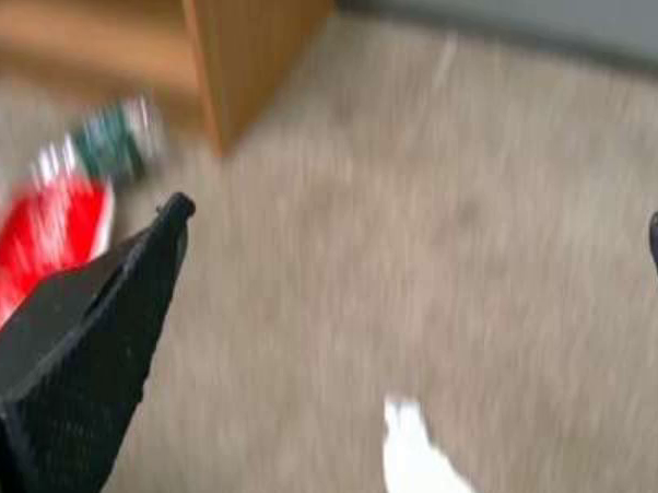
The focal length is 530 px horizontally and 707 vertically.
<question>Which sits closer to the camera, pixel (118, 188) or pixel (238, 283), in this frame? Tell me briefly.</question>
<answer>The closer one is pixel (238, 283).</answer>
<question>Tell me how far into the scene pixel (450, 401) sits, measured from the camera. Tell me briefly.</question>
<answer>The depth is 14 in.</answer>
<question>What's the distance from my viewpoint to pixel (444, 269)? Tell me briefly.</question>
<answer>About 17 in.</answer>
